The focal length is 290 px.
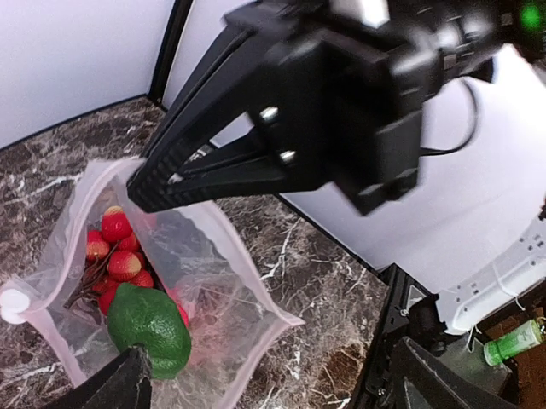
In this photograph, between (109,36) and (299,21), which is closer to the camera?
(299,21)

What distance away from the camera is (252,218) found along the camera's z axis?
20.64 inches

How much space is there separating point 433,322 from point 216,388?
29.9 cm

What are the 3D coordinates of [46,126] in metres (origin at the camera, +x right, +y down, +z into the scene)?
(-0.445, -0.161, 0.464)

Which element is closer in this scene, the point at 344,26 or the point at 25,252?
the point at 344,26

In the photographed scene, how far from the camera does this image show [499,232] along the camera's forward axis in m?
0.465

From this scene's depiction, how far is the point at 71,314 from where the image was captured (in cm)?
28.4

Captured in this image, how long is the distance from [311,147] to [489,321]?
0.732 m

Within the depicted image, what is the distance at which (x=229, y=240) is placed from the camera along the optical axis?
143 millimetres

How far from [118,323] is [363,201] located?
199 mm

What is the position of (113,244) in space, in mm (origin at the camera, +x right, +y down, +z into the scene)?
(-179, 45, 310)

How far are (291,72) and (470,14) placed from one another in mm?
99

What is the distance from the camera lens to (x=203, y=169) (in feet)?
0.403

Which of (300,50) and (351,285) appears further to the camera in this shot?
(351,285)

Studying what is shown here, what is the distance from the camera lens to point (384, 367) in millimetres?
400

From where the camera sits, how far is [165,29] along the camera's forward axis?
57.2 cm

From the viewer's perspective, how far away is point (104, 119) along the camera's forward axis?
1.730 ft

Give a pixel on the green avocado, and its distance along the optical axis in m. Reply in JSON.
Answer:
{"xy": [149, 328], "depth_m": 0.194}
